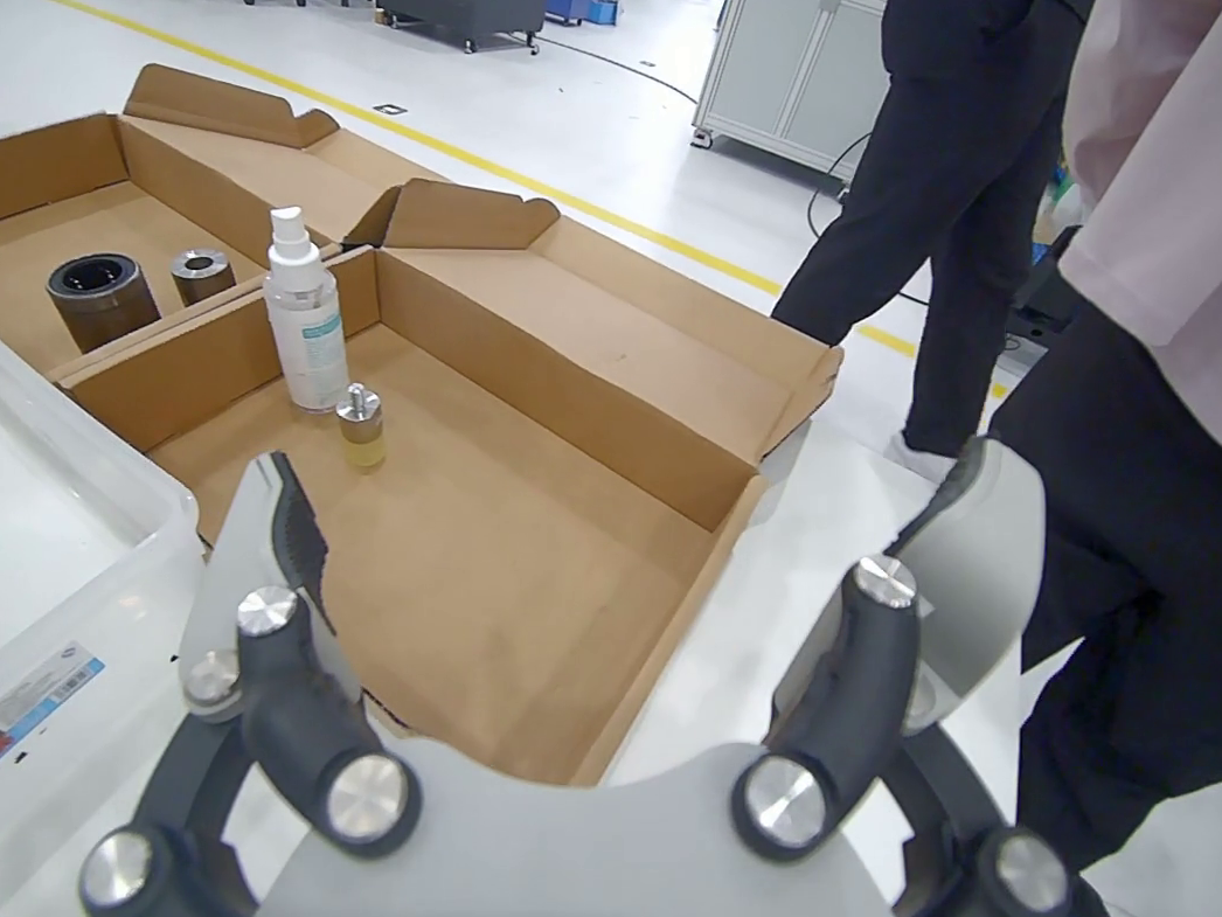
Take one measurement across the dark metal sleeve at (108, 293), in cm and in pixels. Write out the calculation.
Actual span ≈ 5.3 cm
Endpoints: (60, 315), (145, 277)
Span in the image = √((145 − 60)² + (315 − 277)²) = 93 px
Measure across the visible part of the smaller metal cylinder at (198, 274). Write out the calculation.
Actual span ≈ 3.7 cm
Endpoints: (176, 283), (229, 262)
Span in the image = √((229 − 176)² + (283 − 262)²) = 57 px
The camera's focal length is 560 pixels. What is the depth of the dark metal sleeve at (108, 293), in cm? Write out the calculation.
Depth = focal length × actual span ÷ span in the image = 560 × 5.3 ÷ 93 = 31.9 cm
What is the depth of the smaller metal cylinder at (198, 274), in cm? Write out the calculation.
Depth = focal length × actual span ÷ span in the image = 560 × 3.7 ÷ 57 = 36.4 cm
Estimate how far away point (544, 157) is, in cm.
233.3
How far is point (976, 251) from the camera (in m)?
0.922
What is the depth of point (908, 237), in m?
0.813
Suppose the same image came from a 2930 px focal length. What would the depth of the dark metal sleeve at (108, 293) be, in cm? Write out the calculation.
Depth = focal length × actual span ÷ span in the image = 2930 × 5.3 ÷ 93 = 167.0 cm
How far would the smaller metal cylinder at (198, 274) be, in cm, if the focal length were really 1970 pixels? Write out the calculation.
Depth = focal length × actual span ÷ span in the image = 1970 × 3.7 ÷ 57 = 127.9 cm
